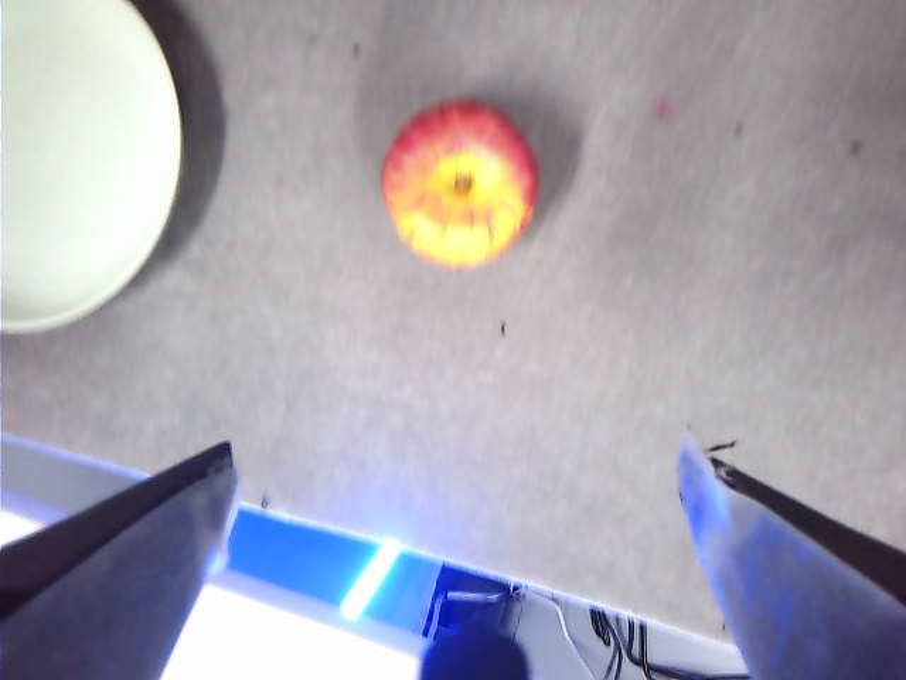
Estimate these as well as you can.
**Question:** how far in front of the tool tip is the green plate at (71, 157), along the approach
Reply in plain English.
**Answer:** The forward distance from the fingertips along the gripper's pointing direction to the green plate at (71, 157) is 256 millimetres.

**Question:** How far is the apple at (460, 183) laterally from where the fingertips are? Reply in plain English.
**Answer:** With respect to the gripper tips, the lateral displacement of the apple at (460, 183) is 1 millimetre to the left.

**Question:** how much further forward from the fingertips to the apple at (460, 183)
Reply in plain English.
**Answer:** Only counting the approach direction, the apple at (460, 183) is forward of the fingertip plane by 161 millimetres.

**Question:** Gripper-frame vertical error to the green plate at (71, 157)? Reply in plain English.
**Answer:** The gripper's vertical error to the green plate at (71, 157), expressed in its own frame, is 37 millimetres up.

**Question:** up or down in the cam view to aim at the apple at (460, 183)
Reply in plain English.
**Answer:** To point straight at the apple at (460, 183), the robot's hand shifts in its camera picture up.

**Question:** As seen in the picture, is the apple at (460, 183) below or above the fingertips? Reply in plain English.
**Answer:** The apple at (460, 183) appears above the fingertips in the picture.

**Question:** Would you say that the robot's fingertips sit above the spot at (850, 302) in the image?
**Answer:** No.

